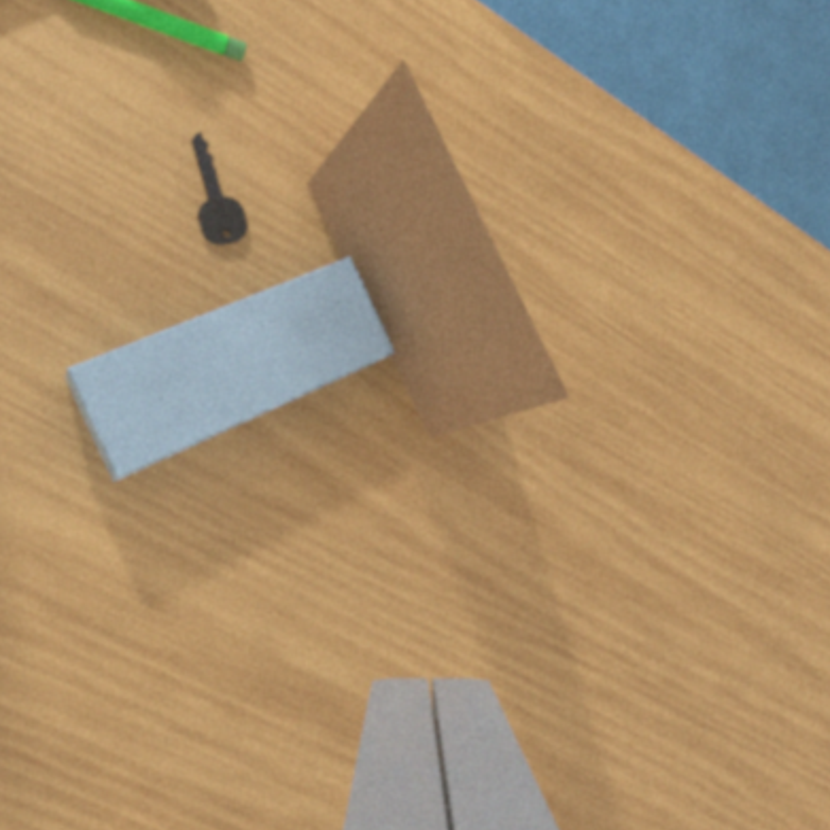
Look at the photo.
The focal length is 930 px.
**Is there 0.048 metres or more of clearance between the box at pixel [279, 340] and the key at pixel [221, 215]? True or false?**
false

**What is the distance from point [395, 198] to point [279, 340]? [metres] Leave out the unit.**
0.082

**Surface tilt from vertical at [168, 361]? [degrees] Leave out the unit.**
90

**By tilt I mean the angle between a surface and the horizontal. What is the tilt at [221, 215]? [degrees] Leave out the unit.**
0

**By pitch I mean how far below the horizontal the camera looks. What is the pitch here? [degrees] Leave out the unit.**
66

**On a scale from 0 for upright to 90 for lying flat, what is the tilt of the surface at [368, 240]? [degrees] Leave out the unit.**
0

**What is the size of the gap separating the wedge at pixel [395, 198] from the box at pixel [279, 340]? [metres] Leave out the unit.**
0.006

